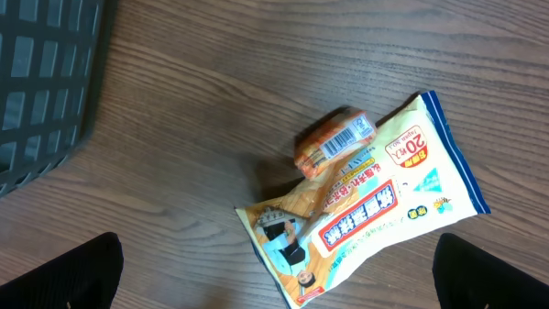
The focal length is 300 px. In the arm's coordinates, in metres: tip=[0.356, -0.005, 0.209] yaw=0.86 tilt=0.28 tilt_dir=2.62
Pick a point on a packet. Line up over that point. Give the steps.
Packet: at (398, 190)
Spot straight below the gripper: (284, 140)
Error right in the picture ~ 0.110 m
Error up in the picture ~ -0.042 m
Picture right, in the arm's axes = (cos(yaw), sin(yaw)) = (cos(0.86), sin(0.86)) = (0.652, 0.758)
Picture up, in the arm's axes = (-sin(yaw), cos(yaw)) = (-0.758, 0.652)
Move = error right * picture right + error up * picture up = 0.110 * (0.652, 0.758) + (-0.042) * (-0.758, 0.652) = (0.104, 0.056) m
New position = tip + move = (0.356, -0.005) + (0.104, 0.056) = (0.460, 0.051) m
Distance to move = sqrt(0.104**2 + 0.056**2) = 0.118 m
Already lined up (within 0.02 m)? 0.118 >= 0.02, so no
